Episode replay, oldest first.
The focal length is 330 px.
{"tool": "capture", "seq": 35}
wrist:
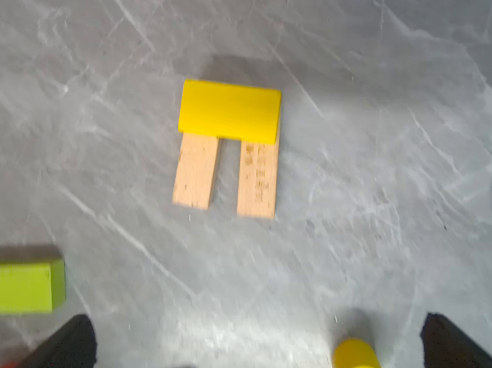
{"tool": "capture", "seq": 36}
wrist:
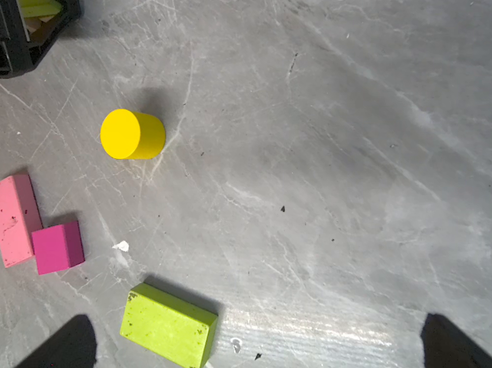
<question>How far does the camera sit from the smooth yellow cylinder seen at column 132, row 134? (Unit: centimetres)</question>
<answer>about 20.8 centimeters</answer>
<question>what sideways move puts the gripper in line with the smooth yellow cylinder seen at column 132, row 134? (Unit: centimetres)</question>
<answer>left 7.6 centimeters</answer>
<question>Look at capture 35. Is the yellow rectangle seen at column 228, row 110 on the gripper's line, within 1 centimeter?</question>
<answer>no</answer>
